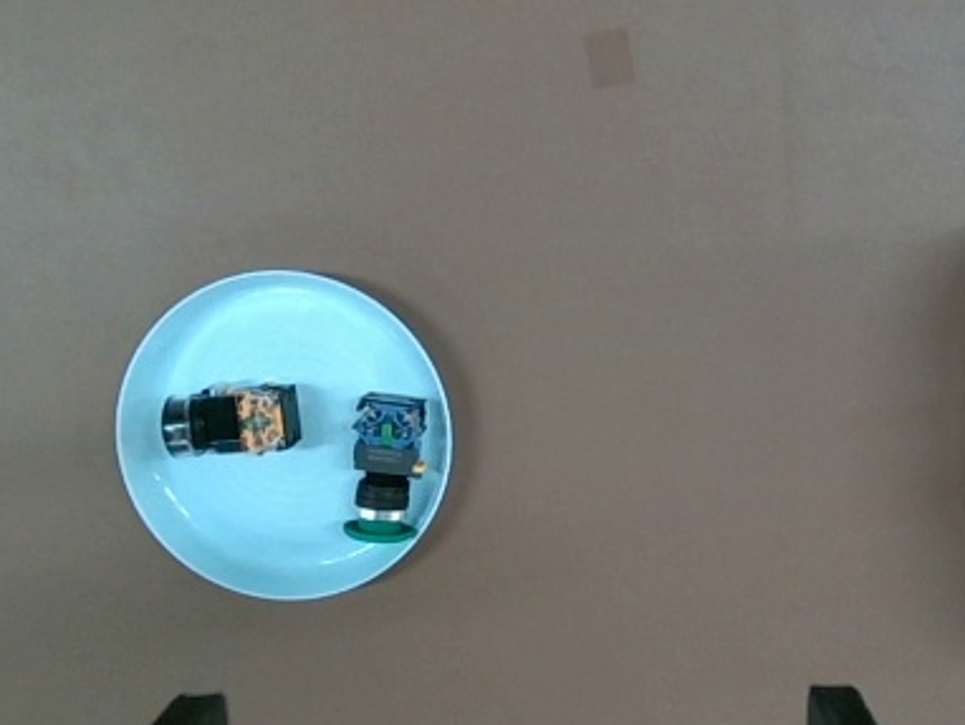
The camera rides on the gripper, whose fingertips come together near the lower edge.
the light blue plate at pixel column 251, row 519 left-right relation to gripper = left
fingers to the light blue plate forward along the gripper's axis (inches) = 15
